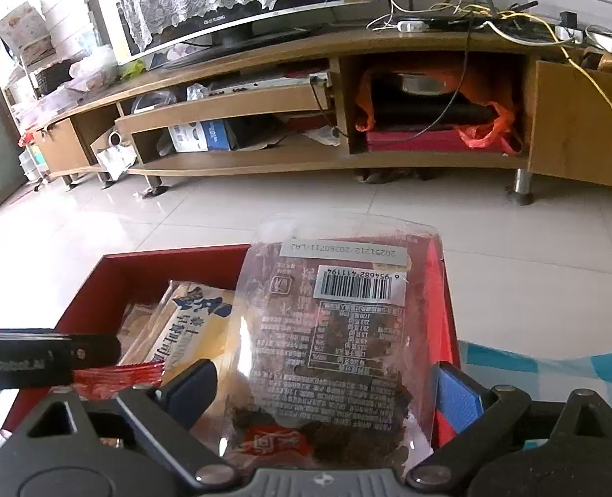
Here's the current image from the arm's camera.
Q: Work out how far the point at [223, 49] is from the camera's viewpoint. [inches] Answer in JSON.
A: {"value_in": 38.6}
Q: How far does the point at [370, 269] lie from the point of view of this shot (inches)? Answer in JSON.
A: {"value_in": 5.3}
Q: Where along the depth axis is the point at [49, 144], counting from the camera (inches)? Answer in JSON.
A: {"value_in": 53.6}
